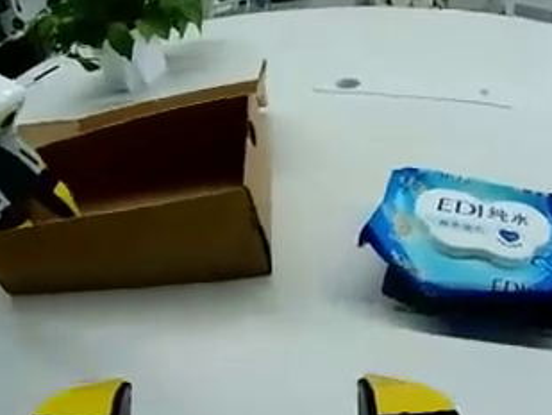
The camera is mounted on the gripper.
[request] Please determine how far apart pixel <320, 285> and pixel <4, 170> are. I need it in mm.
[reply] 313mm.
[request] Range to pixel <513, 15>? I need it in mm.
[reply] 1833mm.
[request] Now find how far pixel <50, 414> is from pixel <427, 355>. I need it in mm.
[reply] 224mm.
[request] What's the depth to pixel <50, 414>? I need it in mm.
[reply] 75mm.
